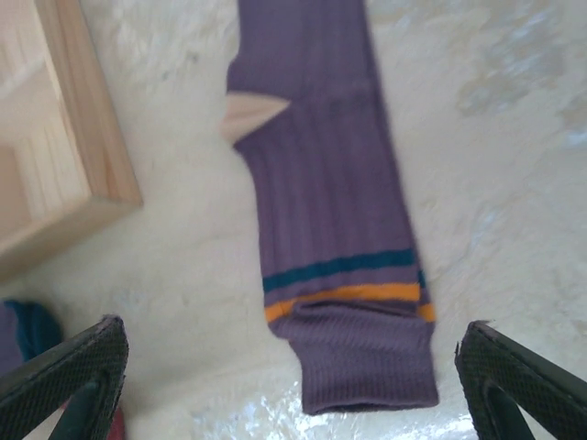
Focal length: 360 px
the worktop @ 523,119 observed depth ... 20.0 centimeters
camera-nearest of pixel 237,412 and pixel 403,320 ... pixel 403,320
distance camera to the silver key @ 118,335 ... not in view
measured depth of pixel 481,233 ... 20.1 centimeters
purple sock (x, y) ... 330,211
